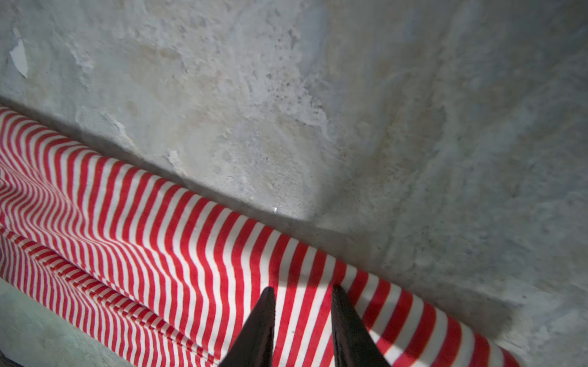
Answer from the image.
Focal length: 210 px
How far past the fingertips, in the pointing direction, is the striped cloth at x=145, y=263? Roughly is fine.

0.03 meters

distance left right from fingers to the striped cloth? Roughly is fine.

left 0.09 meters

